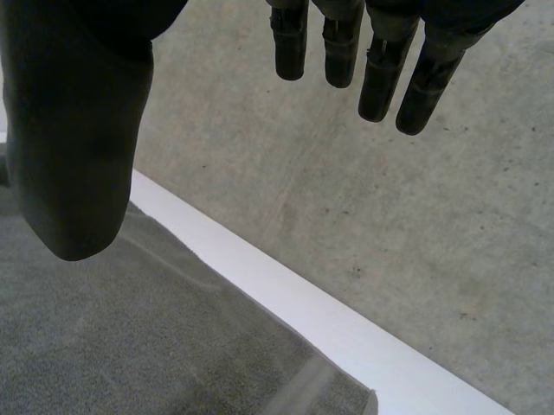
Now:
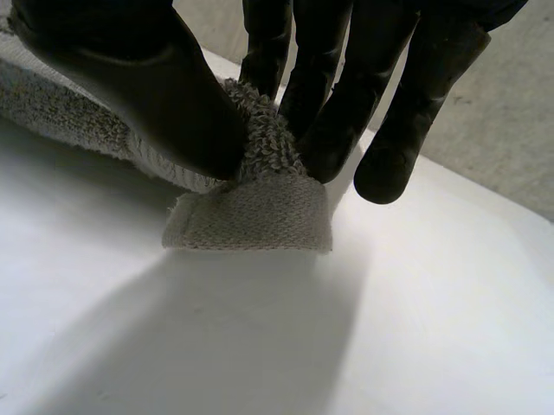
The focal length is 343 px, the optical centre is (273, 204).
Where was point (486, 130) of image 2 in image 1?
[492, 347]
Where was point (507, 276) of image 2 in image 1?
out of view
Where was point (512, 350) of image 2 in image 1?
out of view
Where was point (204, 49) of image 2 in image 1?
[238, 237]
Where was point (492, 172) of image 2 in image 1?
[502, 388]
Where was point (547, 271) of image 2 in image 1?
out of view
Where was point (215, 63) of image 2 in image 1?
[247, 257]
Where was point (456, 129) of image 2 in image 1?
[464, 341]
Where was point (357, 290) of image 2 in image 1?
out of view
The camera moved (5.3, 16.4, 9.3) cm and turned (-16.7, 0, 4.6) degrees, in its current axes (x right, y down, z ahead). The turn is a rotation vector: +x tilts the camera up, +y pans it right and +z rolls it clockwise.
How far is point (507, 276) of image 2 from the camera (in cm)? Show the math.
In image 1: out of view, so can't triangulate
Depth by eye ≈ 28.4 cm
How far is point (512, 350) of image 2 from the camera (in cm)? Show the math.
In image 1: out of view, so can't triangulate
Depth by eye ≈ 19.7 cm
